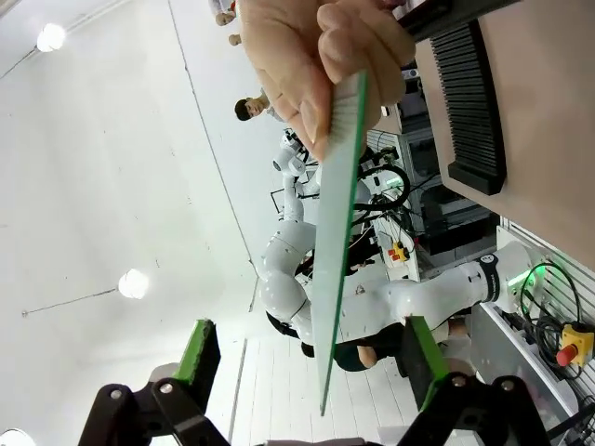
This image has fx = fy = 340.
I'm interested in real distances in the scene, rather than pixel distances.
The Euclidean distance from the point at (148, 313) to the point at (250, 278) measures 6.8 feet.
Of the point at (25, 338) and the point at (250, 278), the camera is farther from the point at (250, 278).
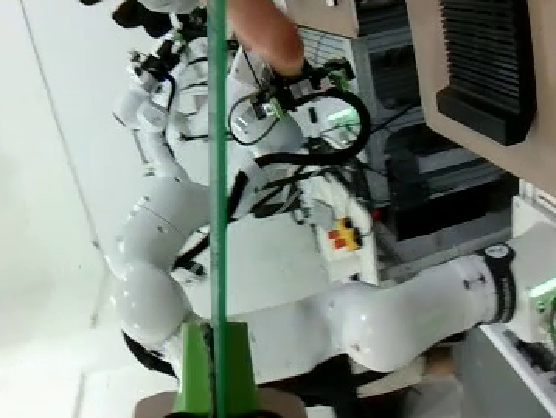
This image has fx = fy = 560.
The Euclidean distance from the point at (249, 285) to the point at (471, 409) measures 12.2 feet.
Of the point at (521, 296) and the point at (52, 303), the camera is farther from the point at (52, 303).
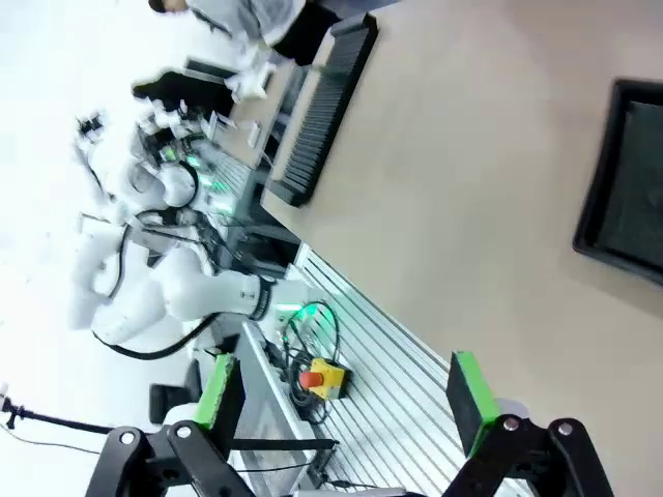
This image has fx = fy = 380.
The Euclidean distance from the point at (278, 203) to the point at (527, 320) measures 2.6 feet.
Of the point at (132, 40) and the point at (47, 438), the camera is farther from the point at (132, 40).
